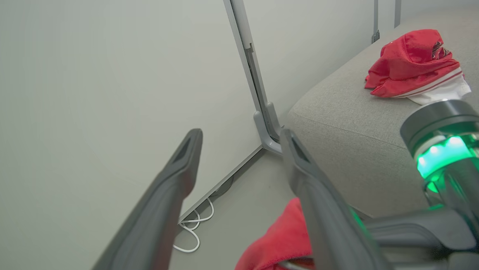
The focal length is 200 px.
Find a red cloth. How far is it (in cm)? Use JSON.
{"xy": [415, 65], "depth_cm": 38.7}
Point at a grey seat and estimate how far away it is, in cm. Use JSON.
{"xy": [345, 121], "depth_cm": 47.2}
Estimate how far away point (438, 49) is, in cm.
38.1
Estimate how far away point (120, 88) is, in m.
0.515
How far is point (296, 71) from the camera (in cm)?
96.0
